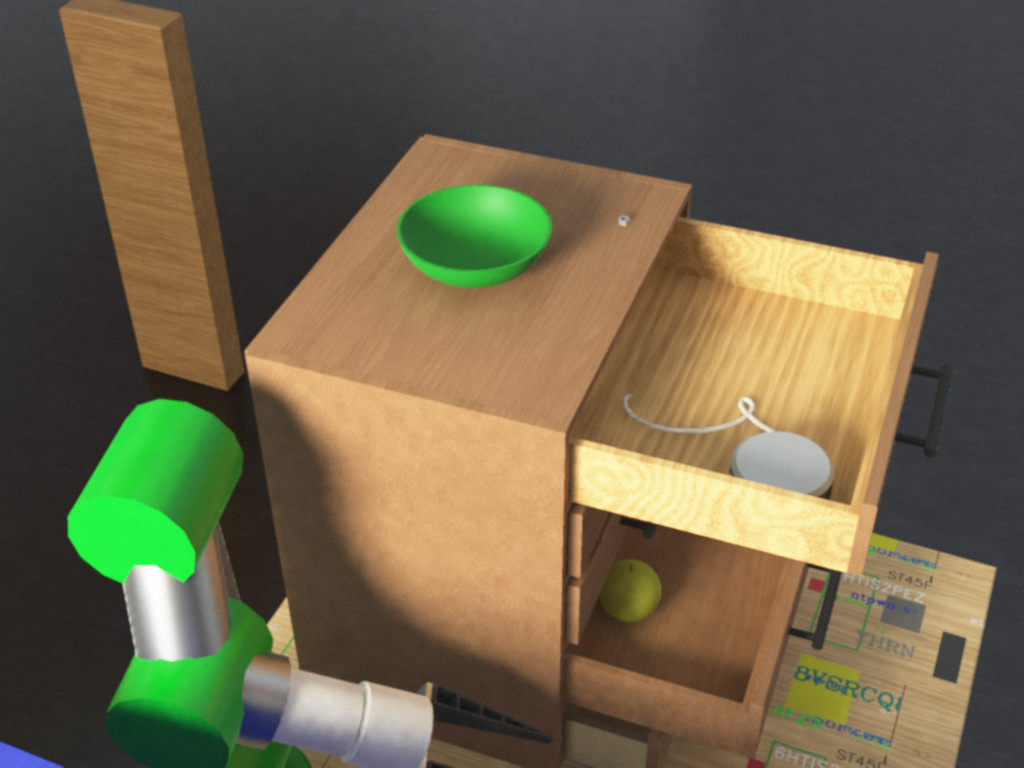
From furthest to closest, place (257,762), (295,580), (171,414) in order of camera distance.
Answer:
(295,580), (257,762), (171,414)

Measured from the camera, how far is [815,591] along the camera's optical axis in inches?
62.73

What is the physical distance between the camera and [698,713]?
50.82 inches

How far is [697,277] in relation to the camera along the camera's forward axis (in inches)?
55.46

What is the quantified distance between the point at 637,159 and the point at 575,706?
7.801ft

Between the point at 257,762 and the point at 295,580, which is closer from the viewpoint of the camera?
the point at 257,762

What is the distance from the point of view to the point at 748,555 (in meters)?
1.49

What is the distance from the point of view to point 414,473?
119.5 centimetres

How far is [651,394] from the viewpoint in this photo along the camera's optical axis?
4.174 feet

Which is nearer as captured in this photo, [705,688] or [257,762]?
[257,762]

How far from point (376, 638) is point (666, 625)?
296 mm

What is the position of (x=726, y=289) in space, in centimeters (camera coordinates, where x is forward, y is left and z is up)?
(139.3, -21.5, 9.5)

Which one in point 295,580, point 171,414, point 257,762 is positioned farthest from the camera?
point 295,580

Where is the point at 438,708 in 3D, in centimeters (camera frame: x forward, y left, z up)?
(121.3, 6.4, -28.3)

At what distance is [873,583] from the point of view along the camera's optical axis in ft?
5.25

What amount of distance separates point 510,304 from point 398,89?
9.258ft

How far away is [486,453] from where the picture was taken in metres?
1.15

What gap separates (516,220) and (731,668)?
491 mm

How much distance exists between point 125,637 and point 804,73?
2536 mm

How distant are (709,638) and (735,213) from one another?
2169mm

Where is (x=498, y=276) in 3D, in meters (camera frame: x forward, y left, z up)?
(1.205, 0.012, 0.093)

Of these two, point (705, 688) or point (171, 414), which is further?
point (705, 688)

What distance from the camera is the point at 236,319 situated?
3.13m
